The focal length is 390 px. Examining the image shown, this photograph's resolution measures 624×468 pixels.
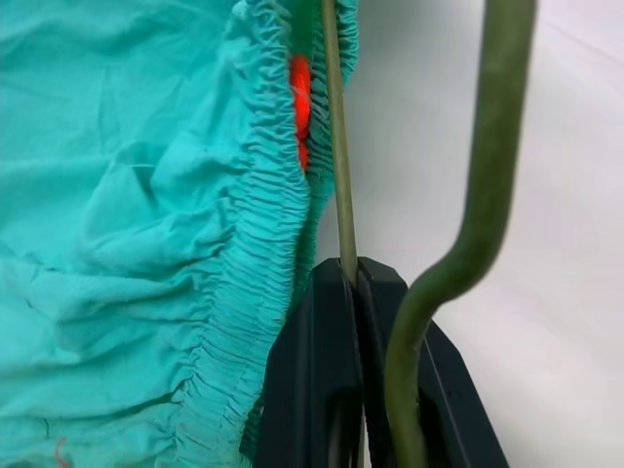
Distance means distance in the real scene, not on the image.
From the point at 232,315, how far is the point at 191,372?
0.018 m

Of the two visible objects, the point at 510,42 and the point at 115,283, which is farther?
the point at 115,283

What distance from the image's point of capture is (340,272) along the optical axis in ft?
0.272

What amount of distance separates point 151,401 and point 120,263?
0.035 meters

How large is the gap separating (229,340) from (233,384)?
0.010 meters

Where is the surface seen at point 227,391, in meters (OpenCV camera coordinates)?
(-0.019, 0.037, 0.090)

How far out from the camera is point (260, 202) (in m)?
0.090

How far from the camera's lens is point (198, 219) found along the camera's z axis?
0.095m

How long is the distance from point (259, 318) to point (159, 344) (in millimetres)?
27

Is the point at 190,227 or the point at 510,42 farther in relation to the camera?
the point at 190,227

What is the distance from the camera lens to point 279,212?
8.9 cm

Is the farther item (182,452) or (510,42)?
(182,452)

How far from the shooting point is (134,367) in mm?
95

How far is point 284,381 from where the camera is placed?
0.061 metres

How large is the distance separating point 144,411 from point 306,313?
5.5 cm

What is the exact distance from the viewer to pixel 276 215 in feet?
0.293

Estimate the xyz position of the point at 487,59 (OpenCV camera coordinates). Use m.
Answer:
(0.021, -0.020, 0.044)

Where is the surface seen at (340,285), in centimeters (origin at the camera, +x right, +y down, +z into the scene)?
(0.6, 1.0, 7.7)

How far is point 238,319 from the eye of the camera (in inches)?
3.60

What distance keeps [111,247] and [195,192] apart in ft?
0.081

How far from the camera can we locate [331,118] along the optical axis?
0.261 ft
